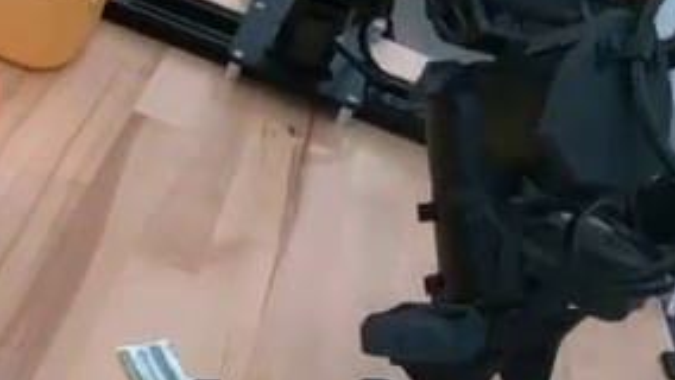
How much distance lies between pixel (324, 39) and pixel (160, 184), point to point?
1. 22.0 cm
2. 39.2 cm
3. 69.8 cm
1
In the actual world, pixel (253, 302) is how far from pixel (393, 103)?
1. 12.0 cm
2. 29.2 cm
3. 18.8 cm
2
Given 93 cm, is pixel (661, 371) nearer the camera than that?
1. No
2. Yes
2
